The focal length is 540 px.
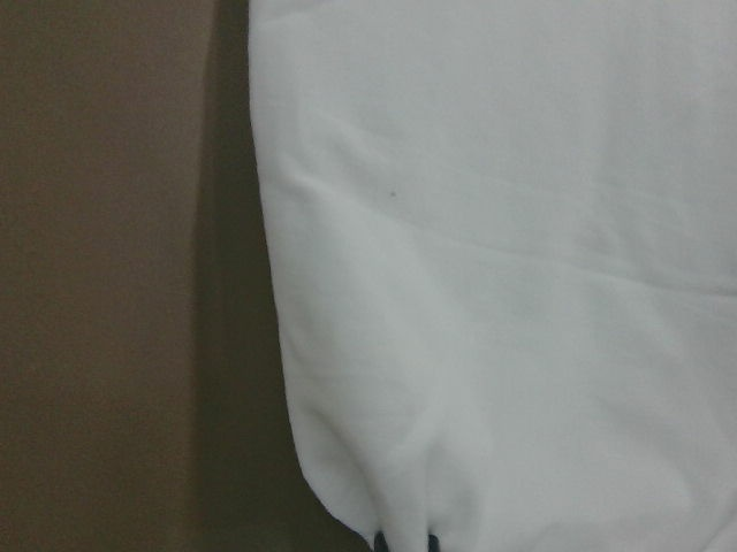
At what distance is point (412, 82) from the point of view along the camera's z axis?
0.188 m

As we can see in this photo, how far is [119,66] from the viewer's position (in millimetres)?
144

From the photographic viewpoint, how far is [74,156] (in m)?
0.137

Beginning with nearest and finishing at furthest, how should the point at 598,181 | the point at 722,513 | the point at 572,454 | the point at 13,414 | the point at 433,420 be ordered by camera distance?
the point at 13,414, the point at 433,420, the point at 572,454, the point at 598,181, the point at 722,513

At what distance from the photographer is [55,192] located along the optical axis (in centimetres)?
13.4

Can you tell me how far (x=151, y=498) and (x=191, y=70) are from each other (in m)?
0.118

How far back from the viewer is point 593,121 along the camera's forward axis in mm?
232

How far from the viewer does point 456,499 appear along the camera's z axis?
0.522ft

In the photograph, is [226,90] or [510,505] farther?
[510,505]

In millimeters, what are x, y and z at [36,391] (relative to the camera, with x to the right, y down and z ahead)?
(-81, 27, 130)

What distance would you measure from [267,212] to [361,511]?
3.49 inches

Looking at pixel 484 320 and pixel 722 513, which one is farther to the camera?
pixel 722 513

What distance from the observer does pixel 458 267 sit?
0.191 metres

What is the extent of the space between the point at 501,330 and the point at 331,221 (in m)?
0.081

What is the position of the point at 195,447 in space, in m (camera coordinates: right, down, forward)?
(-0.047, 0.046, 0.146)

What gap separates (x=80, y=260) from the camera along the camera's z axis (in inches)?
5.35

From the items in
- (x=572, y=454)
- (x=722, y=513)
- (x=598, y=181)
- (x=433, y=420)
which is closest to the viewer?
(x=433, y=420)

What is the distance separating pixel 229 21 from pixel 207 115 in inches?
1.20

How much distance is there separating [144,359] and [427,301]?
0.291 feet

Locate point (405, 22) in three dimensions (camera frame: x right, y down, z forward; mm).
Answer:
(13, -90, 188)

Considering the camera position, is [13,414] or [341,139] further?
[341,139]

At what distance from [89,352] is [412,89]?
0.434ft

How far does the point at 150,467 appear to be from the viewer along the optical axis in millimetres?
140
